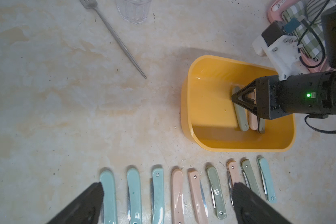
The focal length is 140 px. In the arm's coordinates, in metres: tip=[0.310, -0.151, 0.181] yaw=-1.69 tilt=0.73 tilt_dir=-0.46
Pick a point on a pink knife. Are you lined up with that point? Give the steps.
Pink knife: at (252, 120)
Going straight down, the gripper lands at: (135, 154)
Gap right in the image: about 0.265 m
Gap up in the image: about 0.062 m
Image right, in the arm's axes = (cos(yaw), sin(yaw)) = (cos(-1.69), sin(-1.69)) = (-0.119, -0.993)
Image up, in the arm's axes = (-sin(yaw), cos(yaw)) = (0.993, -0.119)
Move = gap right * image right + gap up * image up = 0.265 * (-0.119, -0.993) + 0.062 * (0.993, -0.119) = (0.030, -0.271) m
New position = tip + move = (0.310, -0.151) + (0.030, -0.271) = (0.340, -0.422) m
Distance to move = sqrt(0.030^2 + (-0.271)^2) = 0.273 m
Lined up (within 0.02 m)? 0.273 >= 0.02, so no
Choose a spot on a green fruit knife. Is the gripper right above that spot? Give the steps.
Green fruit knife: at (240, 116)
Going straight down, the gripper lands at: (135, 154)
Gap right in the image: about 0.232 m
Gap up in the image: about 0.071 m
Image right, in the arm's axes = (cos(yaw), sin(yaw)) = (cos(-1.69), sin(-1.69)) = (-0.119, -0.993)
Image up, in the arm's axes = (-sin(yaw), cos(yaw)) = (0.993, -0.119)
Move = gap right * image right + gap up * image up = 0.232 * (-0.119, -0.993) + 0.071 * (0.993, -0.119) = (0.043, -0.239) m
New position = tip + move = (0.310, -0.151) + (0.043, -0.239) = (0.353, -0.390) m
Distance to move = sqrt(0.043^2 + (-0.239)^2) = 0.243 m
Lined up (within 0.02 m)? 0.243 >= 0.02, so no
